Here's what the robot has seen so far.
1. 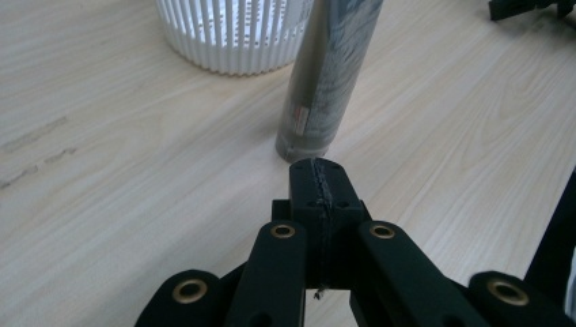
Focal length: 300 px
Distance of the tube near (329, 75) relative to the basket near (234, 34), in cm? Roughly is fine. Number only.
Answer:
9
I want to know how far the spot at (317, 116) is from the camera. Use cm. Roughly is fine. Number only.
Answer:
17
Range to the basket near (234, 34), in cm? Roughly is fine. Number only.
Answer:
20
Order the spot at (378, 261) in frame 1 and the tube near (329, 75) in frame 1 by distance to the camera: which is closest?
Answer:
spot at (378, 261) in frame 1
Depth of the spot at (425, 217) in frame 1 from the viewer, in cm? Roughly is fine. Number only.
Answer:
21
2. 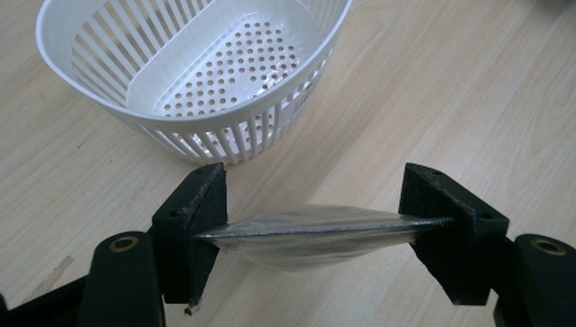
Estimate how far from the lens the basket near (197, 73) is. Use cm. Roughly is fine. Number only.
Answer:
23
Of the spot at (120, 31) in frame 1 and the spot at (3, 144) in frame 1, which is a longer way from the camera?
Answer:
spot at (120, 31) in frame 1
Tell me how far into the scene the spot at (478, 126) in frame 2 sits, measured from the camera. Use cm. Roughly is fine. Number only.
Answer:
24
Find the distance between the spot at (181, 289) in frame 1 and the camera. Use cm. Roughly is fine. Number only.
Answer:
6
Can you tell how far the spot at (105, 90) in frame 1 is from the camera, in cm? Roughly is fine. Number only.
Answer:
22
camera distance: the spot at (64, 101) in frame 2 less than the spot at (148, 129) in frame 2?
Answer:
Nope
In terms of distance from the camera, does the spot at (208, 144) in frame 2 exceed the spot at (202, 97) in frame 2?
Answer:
Nope
